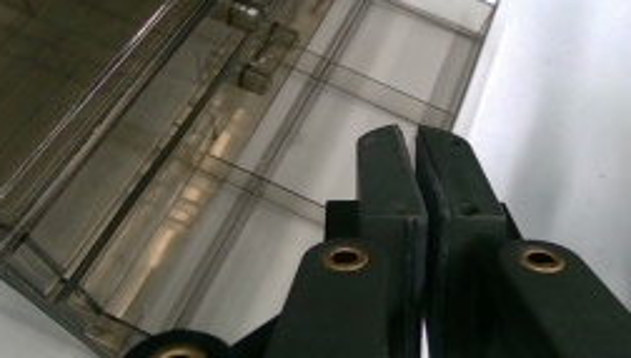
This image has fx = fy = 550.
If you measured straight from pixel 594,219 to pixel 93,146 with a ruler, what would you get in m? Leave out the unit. 0.222
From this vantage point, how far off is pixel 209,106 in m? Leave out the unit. 0.191
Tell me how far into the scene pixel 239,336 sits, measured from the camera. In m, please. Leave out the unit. 0.216
